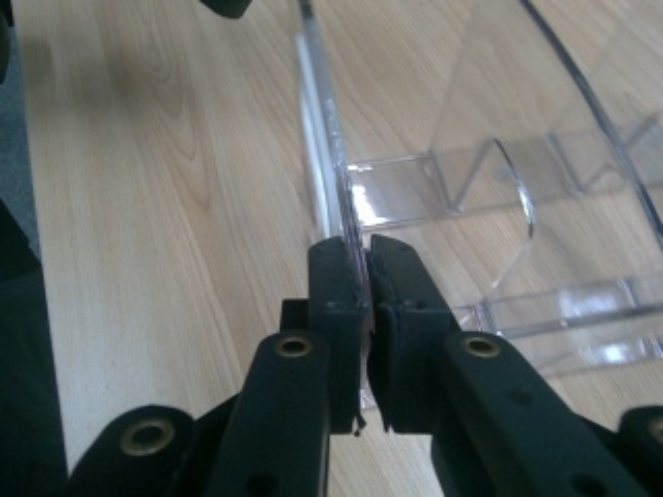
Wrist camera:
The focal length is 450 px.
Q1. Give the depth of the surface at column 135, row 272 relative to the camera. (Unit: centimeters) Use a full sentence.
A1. The range from the camera to the surface at column 135, row 272 is 24.9 centimeters.

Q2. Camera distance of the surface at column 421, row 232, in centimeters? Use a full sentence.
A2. Measured from the camera, the surface at column 421, row 232 is 26.0 centimeters away.

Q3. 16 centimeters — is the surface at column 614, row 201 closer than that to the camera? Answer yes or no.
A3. no

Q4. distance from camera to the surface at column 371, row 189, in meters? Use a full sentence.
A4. The range from the camera to the surface at column 371, row 189 is 0.273 meters.

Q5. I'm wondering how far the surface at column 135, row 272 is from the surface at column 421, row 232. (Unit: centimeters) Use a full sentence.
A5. The distance from the surface at column 421, row 232 to the surface at column 135, row 272 is 16.3 centimeters.

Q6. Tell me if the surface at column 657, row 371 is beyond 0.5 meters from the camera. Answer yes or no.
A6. no

